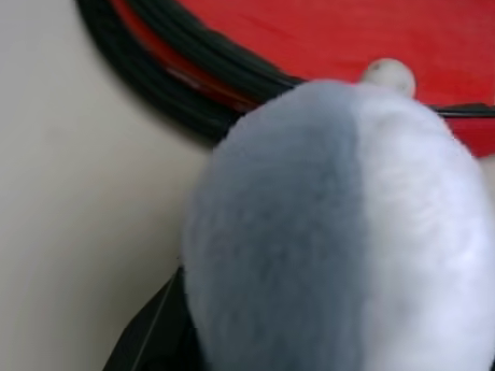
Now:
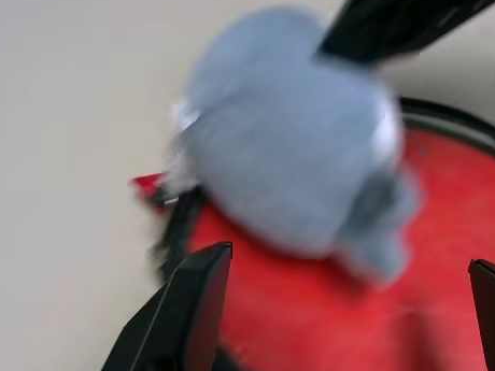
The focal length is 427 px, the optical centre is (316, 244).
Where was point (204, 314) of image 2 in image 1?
on the gripper
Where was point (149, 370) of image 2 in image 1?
on the gripper
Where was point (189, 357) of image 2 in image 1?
on the gripper
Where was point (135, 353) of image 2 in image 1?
on the gripper
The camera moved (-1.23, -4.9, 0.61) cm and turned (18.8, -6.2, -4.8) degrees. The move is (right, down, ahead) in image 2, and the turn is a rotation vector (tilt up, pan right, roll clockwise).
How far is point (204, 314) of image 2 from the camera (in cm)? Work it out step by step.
Match in image 1: it moves with the camera, so can't triangulate
Depth by eye: about 9.6 cm
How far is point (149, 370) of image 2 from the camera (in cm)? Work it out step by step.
Match in image 1: it moves with the camera, so can't triangulate
Depth by eye: about 7.6 cm
